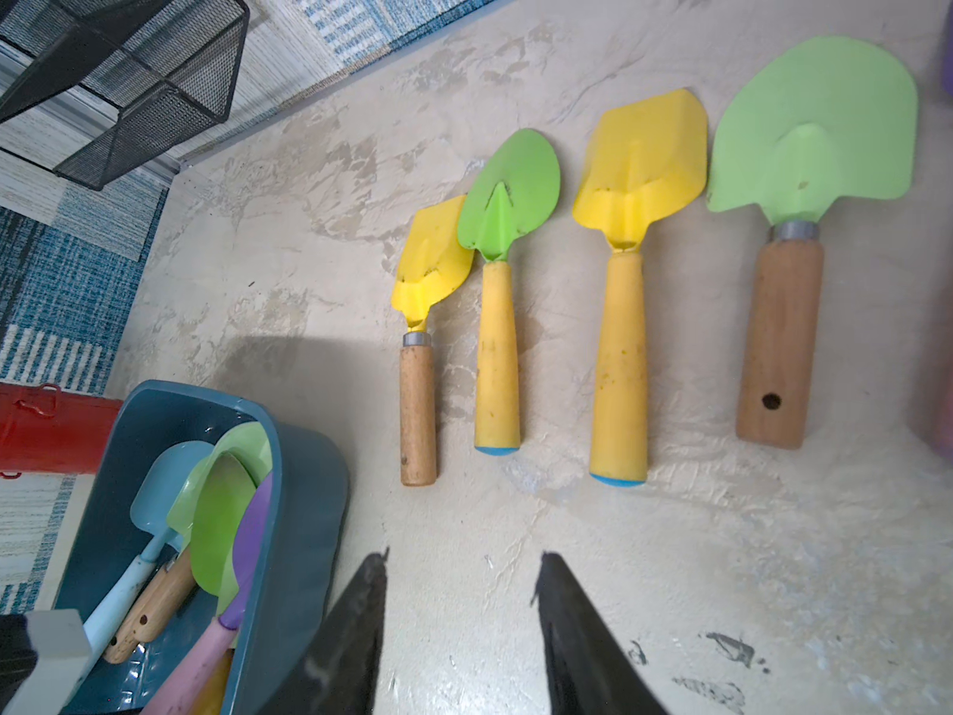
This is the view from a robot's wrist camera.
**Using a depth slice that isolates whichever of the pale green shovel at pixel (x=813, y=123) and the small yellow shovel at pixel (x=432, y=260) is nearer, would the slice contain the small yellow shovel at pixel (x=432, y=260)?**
no

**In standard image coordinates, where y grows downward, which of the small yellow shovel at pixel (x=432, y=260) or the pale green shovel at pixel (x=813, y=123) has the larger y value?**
the small yellow shovel

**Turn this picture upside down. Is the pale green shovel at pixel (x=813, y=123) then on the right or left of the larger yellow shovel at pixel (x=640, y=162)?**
left

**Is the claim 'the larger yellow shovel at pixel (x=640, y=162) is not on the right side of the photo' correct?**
no

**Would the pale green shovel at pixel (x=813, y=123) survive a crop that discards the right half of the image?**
no

